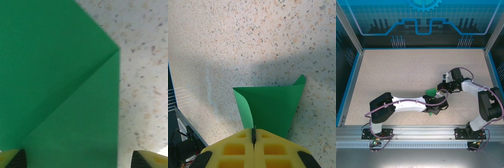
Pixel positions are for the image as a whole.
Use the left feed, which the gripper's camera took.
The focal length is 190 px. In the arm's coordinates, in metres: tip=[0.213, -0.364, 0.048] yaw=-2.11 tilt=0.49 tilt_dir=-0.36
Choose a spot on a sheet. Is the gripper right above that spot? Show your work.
Sheet: pixel (17, 55)
Spot straight below the gripper: (83, 140)
Error right in the picture ≈ -0.042 m
Error up in the picture ≈ 0.056 m
Picture right, in the arm's axes = (cos(yaw), sin(yaw)) = (cos(-2.11), sin(-2.11)) = (-0.513, -0.858)
Picture up, in the arm's axes = (-sin(yaw), cos(yaw)) = (0.858, -0.513)
Move = error right × picture right + error up × picture up = -0.042 × (-0.513, -0.858) + 0.056 × (0.858, -0.513) = (0.070, 0.007) m
Goal = tip + move = (0.213, -0.364) + (0.070, 0.007) = (0.283, -0.357) m
Distance to move = √(0.070² + 0.007²) = 0.070 m
Lined up (within 0.02 m)? 0.070 ≥ 0.02, so no
